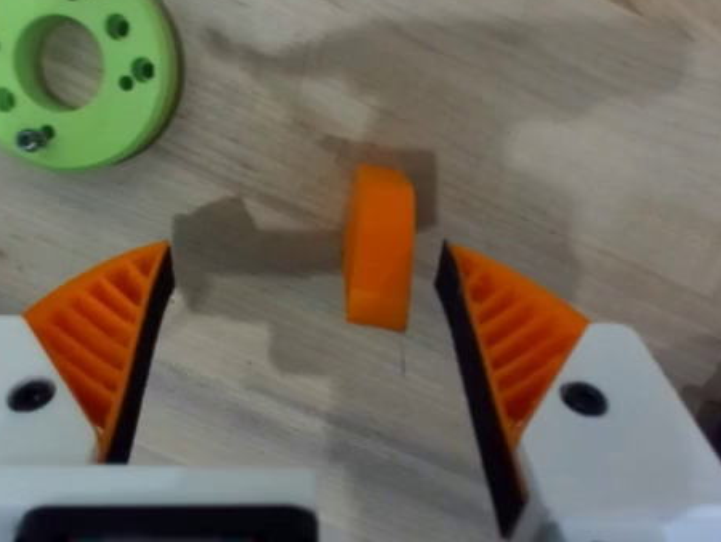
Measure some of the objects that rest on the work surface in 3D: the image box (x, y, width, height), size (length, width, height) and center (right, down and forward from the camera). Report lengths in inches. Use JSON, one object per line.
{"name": "orange plastic block", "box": [344, 165, 71, 165], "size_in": [1.7, 0.8, 3.5], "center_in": [0.2, -0.6, 9.0]}

